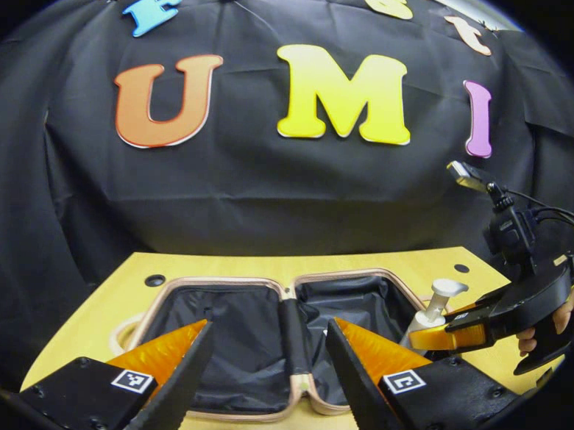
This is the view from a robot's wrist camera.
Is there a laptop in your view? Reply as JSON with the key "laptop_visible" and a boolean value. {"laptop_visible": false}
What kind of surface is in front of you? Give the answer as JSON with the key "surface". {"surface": "a light wood-coloured table"}
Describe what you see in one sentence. An open case with a black lining lies in front of a black cloth hung with colourful letters, while a hand-held gripper on the right holds a white bottle with a pump top.
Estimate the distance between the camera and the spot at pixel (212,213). 53.7 centimeters
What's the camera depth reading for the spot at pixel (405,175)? 53.4 centimeters
